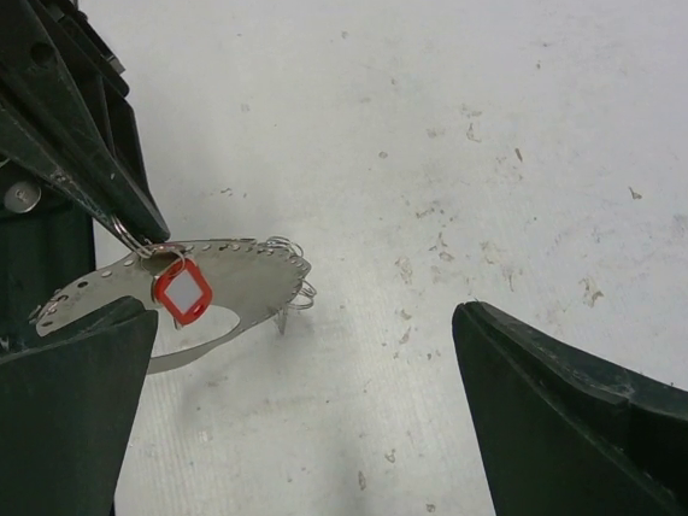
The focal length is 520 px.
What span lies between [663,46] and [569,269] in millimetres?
246

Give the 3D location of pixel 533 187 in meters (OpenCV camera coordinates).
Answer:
(0.148, -0.056, 0.420)

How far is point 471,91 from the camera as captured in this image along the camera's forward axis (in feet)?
1.497

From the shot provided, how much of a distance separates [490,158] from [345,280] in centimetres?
15.9

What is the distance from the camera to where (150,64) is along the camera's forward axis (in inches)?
18.34

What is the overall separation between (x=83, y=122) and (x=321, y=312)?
22.6 centimetres

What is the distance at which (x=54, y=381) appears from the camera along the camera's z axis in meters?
0.092

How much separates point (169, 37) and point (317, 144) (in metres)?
0.188

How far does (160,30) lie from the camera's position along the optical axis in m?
0.483

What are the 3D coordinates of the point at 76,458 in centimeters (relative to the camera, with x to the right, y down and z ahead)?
(-5.3, 4.0, 10.2)

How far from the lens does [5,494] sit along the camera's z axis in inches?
3.07

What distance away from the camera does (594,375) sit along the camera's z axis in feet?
0.301

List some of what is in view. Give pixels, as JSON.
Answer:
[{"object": "keyring", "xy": [184, 298]}]

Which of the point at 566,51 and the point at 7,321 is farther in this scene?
the point at 566,51

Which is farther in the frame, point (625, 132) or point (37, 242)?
point (625, 132)

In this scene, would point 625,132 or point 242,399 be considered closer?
point 242,399

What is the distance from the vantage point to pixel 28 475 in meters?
0.084

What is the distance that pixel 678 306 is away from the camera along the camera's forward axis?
0.384 meters
